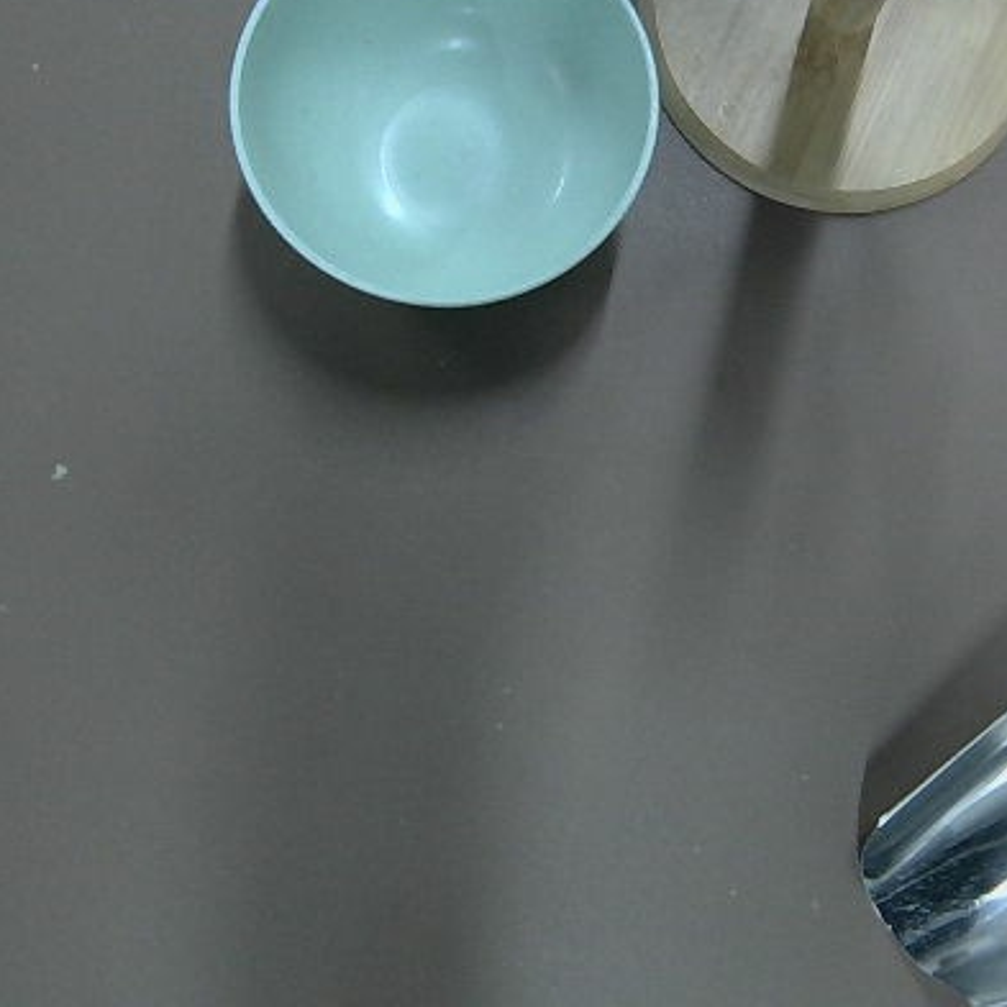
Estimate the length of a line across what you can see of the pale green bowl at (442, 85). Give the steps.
Real span ≈ 13.3 cm
Edge pixels: (231, 102), (657, 102)
Span in the image = 657 - 231 = 426 px
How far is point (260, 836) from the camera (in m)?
0.391
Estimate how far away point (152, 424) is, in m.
0.409
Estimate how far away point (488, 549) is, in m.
0.408
